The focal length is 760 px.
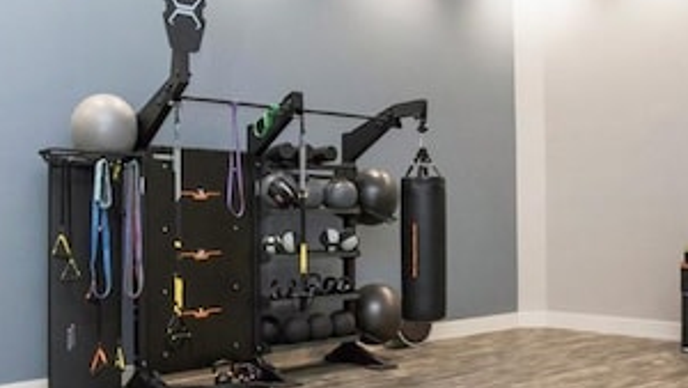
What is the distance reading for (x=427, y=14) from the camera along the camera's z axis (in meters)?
7.26

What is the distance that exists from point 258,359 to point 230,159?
1.41m

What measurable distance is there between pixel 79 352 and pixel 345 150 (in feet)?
8.53

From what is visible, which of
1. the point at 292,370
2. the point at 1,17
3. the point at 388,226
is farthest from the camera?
the point at 388,226

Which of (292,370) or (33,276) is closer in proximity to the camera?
(33,276)

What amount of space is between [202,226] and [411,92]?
2.73 meters

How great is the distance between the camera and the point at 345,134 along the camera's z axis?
6456 mm

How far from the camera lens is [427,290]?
5248 mm

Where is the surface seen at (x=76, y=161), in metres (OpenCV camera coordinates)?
(-1.68, -0.20, 4.77)

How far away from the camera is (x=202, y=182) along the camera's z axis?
5174 millimetres

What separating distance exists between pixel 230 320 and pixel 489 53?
4.10 metres

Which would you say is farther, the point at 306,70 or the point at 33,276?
the point at 306,70

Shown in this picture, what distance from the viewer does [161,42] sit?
5489 millimetres

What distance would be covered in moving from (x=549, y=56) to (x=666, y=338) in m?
3.06

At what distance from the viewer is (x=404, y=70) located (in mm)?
7025

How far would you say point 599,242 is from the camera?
7.48 metres

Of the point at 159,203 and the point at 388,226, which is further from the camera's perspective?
the point at 388,226

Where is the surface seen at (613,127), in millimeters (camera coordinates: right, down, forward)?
(2636, -653, 7423)

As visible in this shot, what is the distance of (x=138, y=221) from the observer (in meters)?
4.87

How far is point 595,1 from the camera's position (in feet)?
24.9

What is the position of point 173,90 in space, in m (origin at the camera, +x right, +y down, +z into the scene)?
(-0.98, -0.60, 4.38)

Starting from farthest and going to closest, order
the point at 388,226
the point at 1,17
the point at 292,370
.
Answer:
the point at 388,226
the point at 292,370
the point at 1,17

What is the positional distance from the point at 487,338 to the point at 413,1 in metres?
3.25
